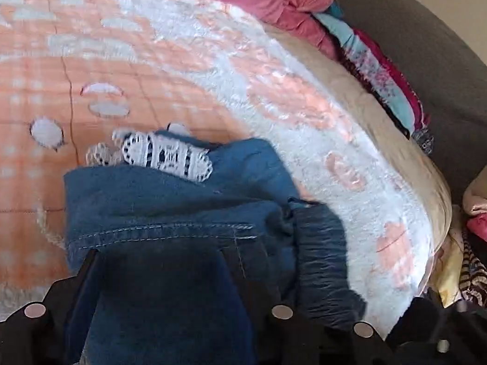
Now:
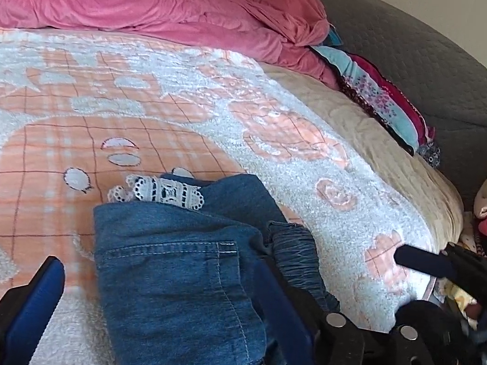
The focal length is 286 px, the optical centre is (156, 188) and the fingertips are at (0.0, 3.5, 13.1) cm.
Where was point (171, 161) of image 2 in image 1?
[166, 114]
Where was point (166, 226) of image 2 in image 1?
[165, 201]
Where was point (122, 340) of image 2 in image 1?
[105, 362]
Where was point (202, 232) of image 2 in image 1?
[213, 211]
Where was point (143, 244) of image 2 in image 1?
[133, 225]
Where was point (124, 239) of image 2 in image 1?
[106, 217]
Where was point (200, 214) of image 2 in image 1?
[208, 186]
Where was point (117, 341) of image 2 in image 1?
[97, 362]
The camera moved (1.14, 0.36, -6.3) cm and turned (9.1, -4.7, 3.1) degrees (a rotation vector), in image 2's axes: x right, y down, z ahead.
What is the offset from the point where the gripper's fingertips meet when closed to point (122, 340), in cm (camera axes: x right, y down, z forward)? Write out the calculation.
In image 1: (105, 362)
Lens distortion: too large to triangulate
Depth ≈ 15.1 cm
Right of the camera ≈ -2.0 cm
Down from the camera ≈ 9.0 cm
Offset = (right, down, depth) - fingertips = (-2.0, 9.0, 15.1) - (0.0, 3.5, 13.1) = (-2.0, 5.5, 2.0) cm
Between the fingers? no
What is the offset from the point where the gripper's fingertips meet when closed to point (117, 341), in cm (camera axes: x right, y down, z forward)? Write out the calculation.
In image 1: (97, 362)
Lens distortion: too large to triangulate
Depth ≈ 15.3 cm
Right of the camera ≈ -2.3 cm
Down from the camera ≈ 9.2 cm
Offset = (right, down, depth) - fingertips = (-2.3, 9.2, 15.3) - (0.0, 3.5, 13.1) = (-2.3, 5.7, 2.2) cm
Between the fingers? no
